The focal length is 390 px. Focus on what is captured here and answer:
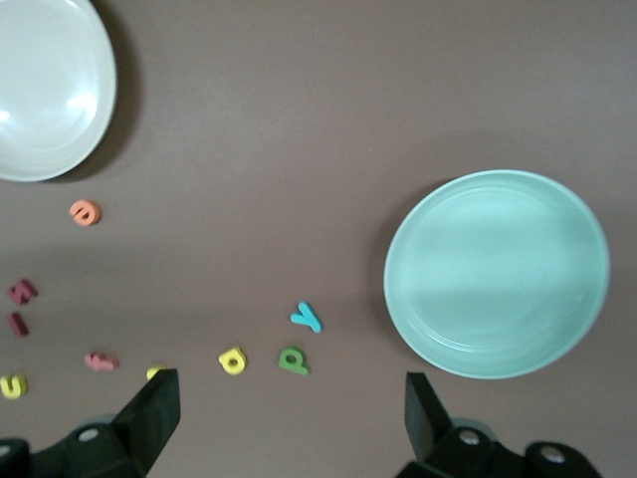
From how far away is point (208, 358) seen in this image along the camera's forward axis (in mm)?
421

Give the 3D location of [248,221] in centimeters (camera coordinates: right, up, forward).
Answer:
(-7.3, 1.9, 38.6)

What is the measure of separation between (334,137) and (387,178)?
63 millimetres

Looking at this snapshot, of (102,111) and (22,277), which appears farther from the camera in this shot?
(22,277)

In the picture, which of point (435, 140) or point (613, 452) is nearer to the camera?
point (435, 140)

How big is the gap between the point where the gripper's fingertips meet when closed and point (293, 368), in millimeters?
259

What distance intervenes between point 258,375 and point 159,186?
8.87 inches

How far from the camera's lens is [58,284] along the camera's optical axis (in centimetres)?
42.0

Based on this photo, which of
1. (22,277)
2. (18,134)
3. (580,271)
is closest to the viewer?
(580,271)

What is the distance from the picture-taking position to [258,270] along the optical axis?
0.40m

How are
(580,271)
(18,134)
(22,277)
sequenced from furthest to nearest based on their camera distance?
(22,277) > (18,134) > (580,271)

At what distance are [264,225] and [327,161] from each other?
89 millimetres

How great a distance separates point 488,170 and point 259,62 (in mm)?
229

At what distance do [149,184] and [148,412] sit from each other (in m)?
0.31

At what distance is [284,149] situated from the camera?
14.54 inches

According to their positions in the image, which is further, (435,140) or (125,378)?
(125,378)

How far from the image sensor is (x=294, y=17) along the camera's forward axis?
0.35 m

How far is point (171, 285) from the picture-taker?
40.7 centimetres

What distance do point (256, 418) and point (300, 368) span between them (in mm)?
84

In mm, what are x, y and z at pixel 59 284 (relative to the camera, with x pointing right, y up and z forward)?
(-288, -48, 419)

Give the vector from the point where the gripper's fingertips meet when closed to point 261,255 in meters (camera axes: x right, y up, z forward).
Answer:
(-0.050, 0.045, 0.228)

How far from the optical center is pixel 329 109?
35.8cm

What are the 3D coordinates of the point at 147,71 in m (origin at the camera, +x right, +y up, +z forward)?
(-0.166, 0.163, 0.367)

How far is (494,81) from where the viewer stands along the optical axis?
1.120ft

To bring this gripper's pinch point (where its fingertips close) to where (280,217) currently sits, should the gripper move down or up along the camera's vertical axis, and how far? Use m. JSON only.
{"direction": "up", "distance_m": 0.082}

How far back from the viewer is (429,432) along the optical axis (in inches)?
4.54

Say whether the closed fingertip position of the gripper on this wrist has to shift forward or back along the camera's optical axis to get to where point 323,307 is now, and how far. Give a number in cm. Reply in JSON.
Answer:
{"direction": "forward", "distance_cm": 23.3}
